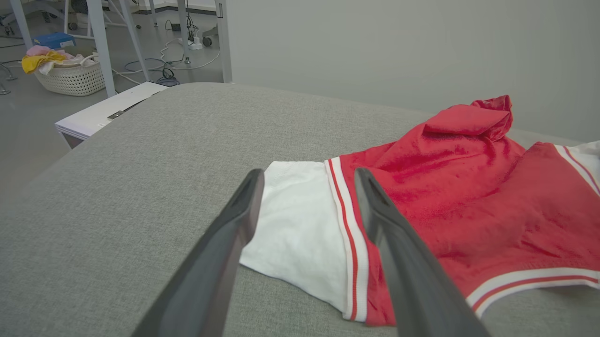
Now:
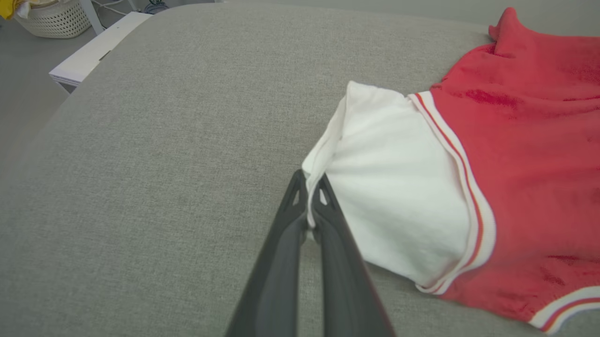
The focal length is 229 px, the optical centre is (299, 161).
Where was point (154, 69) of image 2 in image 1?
[169, 128]
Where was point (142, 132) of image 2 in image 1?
[149, 178]
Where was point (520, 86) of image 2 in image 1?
[474, 161]
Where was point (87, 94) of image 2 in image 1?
[102, 142]
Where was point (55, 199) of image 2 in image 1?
[51, 232]
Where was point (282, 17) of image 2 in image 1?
[282, 99]
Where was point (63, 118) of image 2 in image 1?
[74, 160]
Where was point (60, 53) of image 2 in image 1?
[68, 107]
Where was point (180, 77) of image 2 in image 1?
[191, 136]
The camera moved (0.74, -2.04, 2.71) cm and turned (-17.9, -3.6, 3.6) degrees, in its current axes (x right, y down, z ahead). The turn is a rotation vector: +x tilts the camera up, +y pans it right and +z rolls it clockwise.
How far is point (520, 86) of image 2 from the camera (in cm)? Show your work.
In image 1: (474, 161)
Lens distortion: too large to triangulate
Estimated depth ~ 22.9 cm
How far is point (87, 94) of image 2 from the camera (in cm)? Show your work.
In image 1: (102, 142)
Lens distortion: too large to triangulate
Estimated depth ~ 25.6 cm
